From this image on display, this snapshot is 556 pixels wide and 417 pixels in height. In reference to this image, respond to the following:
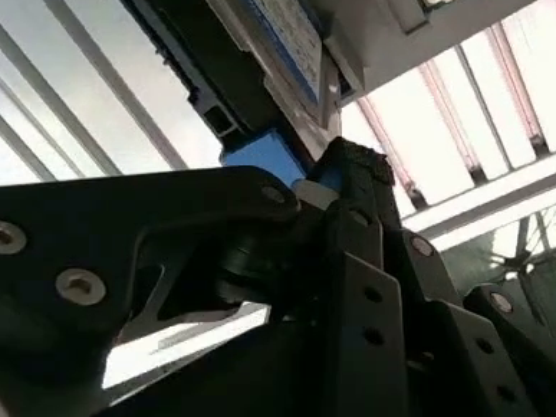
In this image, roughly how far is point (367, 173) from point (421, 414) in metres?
0.076

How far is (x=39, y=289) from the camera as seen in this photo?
7.2 centimetres

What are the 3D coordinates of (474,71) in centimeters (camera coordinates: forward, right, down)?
(31.1, 11.0, -7.7)

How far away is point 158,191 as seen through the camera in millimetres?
98

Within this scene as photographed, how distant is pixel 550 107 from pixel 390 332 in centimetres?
28.2

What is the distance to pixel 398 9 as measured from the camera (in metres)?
0.281

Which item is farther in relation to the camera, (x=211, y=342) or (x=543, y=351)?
(x=211, y=342)

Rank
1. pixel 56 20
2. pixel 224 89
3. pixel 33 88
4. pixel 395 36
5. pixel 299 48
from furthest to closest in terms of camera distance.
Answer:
pixel 33 88 → pixel 56 20 → pixel 395 36 → pixel 299 48 → pixel 224 89

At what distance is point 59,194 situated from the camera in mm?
87

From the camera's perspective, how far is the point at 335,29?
285 mm

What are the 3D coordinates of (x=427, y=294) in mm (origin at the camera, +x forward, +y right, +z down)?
(108, 29, 16)

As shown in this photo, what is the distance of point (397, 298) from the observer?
9.5 centimetres

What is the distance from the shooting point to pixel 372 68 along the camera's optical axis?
307 millimetres

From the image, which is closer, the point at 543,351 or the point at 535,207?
the point at 543,351

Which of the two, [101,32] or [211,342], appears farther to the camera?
[211,342]

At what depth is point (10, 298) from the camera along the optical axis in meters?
0.069

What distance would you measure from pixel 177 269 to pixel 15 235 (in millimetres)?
30

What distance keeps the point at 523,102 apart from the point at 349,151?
8.43 inches

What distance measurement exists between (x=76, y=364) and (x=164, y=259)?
28 millimetres

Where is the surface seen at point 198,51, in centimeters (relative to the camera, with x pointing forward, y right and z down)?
(16.1, -2.2, -4.4)

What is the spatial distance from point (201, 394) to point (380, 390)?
0.075 ft

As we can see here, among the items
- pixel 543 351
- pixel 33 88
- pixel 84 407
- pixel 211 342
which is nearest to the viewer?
pixel 84 407

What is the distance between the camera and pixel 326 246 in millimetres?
109
